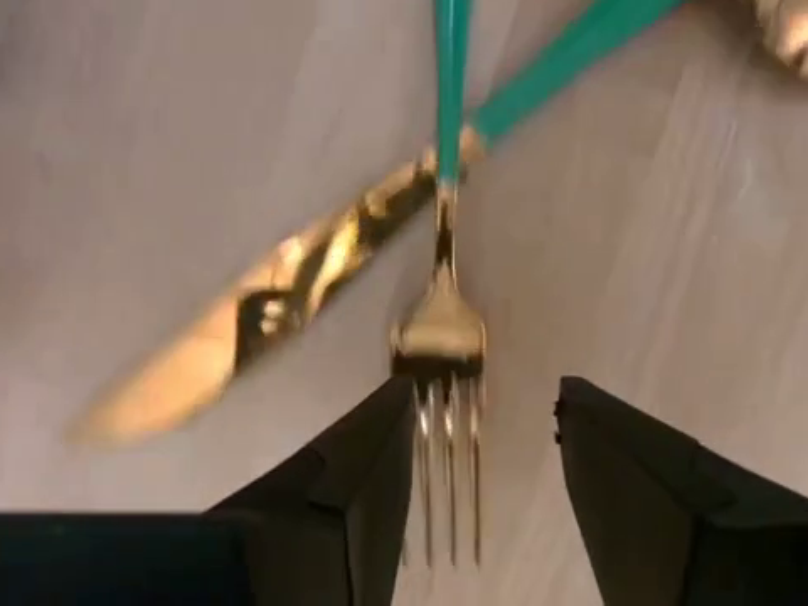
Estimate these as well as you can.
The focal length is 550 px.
Q1. With image rows numbered from the top starting at zero, is the row number of the fork located at (436, 342) smaller than that of the teal handle located at (531, 90)?
(A) no
(B) yes
A1. A

Q2. After rotating the image 180 degrees, would the fork located at (436, 342) be shown higher than the teal handle located at (531, 90)?
(A) no
(B) yes
A2. B

Q3. Would it be wrong to say the teal handle located at (531, 90) is in the right half of the picture?
(A) no
(B) yes
A3. A

